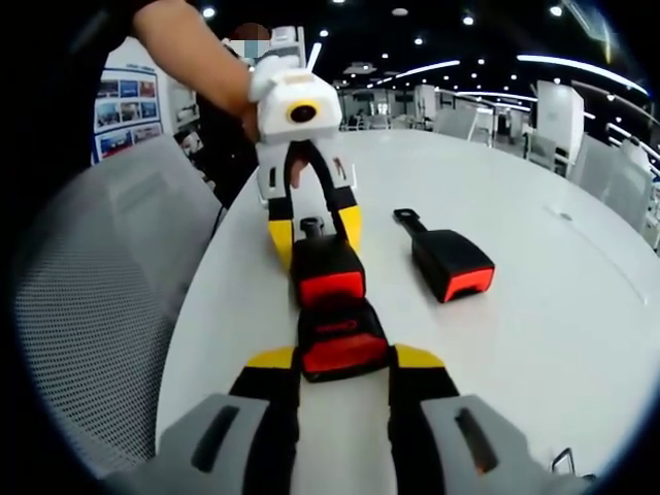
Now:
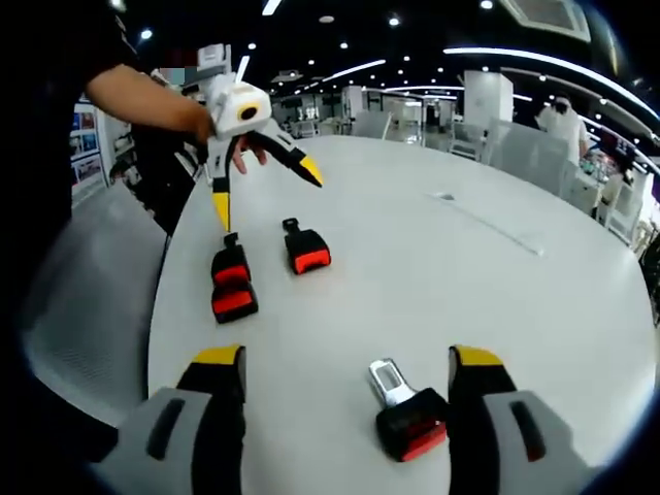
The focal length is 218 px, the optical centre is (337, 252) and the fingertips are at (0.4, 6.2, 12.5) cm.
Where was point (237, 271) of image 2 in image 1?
[348, 281]
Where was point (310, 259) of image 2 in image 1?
[469, 281]
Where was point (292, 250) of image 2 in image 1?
[443, 262]
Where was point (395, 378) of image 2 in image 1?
out of view
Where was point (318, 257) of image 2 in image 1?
[478, 279]
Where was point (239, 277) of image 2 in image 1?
[353, 294]
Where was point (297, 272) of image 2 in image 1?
[443, 298]
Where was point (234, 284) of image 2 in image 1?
[344, 303]
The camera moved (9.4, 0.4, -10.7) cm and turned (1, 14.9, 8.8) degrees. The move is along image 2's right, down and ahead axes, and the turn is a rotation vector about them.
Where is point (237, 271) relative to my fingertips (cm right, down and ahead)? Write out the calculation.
In image 1: (348, 281)
Lens distortion: too large to triangulate
Depth ~ 24.5 cm
Right of the camera ~ -12.2 cm
Down from the camera ~ 2.3 cm
From the fingertips = (right, down, depth) - fingertips = (-12.2, 2.3, 24.5) - (0.4, 6.2, 12.5) = (-12.6, -3.9, 12.0) cm
Between the fingers? no
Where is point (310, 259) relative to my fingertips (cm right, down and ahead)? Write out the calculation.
In image 1: (469, 281)
Lens distortion: too large to triangulate
Depth ~ 26.7 cm
Right of the camera = (x - centre x) * depth / focal length = (310 - 337) * 26.7 / 218 = -3.3 cm
Down from the camera = (y - centre y) * depth / focal length = (259 - 252) * 26.7 / 218 = 0.9 cm
From the fingertips = (right, down, depth) - fingertips = (-3.3, 0.9, 26.7) - (0.4, 6.2, 12.5) = (-3.7, -5.3, 14.2) cm
Between the fingers? no
